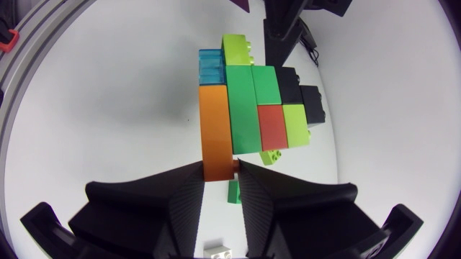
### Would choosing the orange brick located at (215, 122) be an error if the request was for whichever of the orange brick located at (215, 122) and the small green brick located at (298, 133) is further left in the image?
no

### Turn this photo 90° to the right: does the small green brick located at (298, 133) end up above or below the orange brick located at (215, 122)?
below

